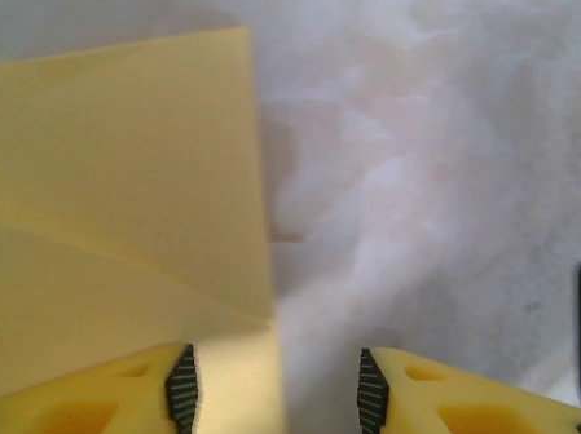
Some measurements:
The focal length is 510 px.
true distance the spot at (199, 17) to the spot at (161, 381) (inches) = 2.2
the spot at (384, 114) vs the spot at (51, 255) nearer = spot at (51, 255)
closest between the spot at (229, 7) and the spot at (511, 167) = spot at (229, 7)
